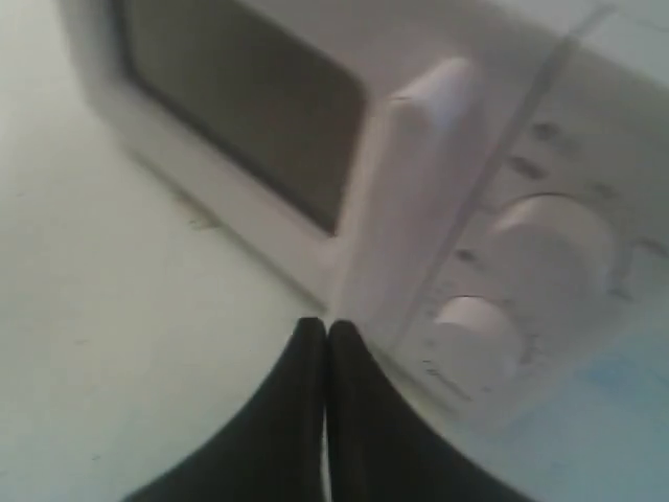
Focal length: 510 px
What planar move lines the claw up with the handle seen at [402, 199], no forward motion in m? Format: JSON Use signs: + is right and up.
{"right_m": 0.028, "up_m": 0.014}
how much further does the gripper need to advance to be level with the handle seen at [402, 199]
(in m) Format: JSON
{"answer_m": 0.087}
